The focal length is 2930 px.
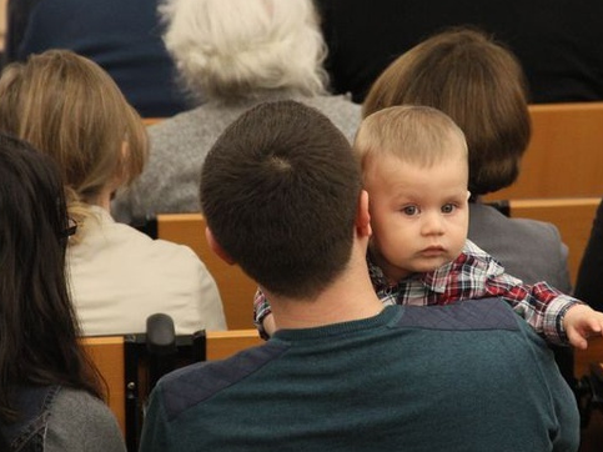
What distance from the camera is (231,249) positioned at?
3.47 metres

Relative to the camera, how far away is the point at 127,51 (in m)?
7.64

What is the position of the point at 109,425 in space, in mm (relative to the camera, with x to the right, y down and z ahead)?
(-241, 249, 3674)

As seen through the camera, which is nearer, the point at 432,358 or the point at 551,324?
the point at 432,358

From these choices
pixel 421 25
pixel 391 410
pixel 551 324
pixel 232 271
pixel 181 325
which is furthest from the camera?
pixel 421 25

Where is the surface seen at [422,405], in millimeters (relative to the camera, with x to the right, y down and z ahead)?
(138, 205, 3350)

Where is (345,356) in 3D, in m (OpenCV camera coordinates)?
(0.05, 0.15, 3.34)

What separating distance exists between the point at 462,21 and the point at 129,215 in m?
1.65

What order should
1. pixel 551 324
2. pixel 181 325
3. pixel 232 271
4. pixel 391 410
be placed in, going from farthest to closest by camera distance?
1. pixel 232 271
2. pixel 181 325
3. pixel 551 324
4. pixel 391 410

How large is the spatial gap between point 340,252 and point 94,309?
148 cm

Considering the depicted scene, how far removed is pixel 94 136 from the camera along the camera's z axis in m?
5.23

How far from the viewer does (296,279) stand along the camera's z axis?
11.2ft

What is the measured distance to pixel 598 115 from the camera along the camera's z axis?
6820 millimetres

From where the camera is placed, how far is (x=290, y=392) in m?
3.34

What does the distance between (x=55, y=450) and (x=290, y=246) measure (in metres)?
0.43

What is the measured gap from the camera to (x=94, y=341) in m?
4.37

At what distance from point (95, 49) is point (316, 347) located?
173 inches

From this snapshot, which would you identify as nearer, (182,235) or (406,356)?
(406,356)

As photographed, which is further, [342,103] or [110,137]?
[342,103]

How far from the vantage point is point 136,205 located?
6.33 metres

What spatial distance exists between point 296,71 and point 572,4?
157cm

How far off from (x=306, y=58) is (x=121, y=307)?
1.63m

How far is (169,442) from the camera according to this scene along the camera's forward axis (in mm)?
3429
